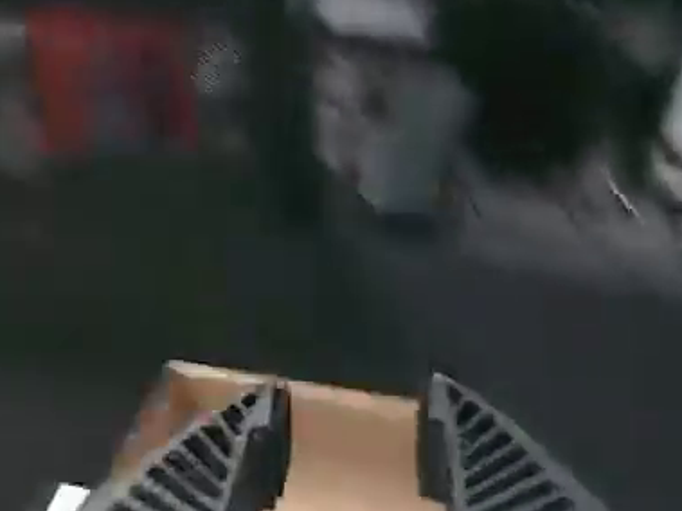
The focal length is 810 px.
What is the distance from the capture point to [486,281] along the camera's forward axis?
1.466ft

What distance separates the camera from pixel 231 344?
16.76 inches

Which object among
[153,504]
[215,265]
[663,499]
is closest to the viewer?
[153,504]

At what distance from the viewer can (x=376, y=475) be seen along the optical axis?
362 mm

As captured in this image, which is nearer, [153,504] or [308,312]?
[153,504]

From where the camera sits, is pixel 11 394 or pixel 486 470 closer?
pixel 486 470

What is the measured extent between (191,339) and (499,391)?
16.1 cm

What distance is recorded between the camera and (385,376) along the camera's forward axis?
0.402 metres

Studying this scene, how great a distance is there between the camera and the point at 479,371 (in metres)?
0.404

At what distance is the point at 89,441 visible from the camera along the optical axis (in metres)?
0.389

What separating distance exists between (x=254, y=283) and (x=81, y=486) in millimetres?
141

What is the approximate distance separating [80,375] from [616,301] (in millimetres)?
281

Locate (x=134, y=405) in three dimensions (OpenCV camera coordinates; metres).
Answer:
(-0.101, 0.073, 0.402)

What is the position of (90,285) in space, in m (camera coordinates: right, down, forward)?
(-0.141, 0.017, 0.465)

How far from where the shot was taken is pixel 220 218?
497 millimetres

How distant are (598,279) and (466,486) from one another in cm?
35.9

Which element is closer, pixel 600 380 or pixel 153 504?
pixel 153 504

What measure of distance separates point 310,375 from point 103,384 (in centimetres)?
10.4

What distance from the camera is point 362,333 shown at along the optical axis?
426 millimetres

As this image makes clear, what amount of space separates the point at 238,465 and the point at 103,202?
430 mm

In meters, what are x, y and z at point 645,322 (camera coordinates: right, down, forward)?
(0.157, 0.035, 0.418)

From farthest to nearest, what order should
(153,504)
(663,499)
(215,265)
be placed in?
(215,265)
(663,499)
(153,504)

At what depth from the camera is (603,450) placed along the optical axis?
368 millimetres
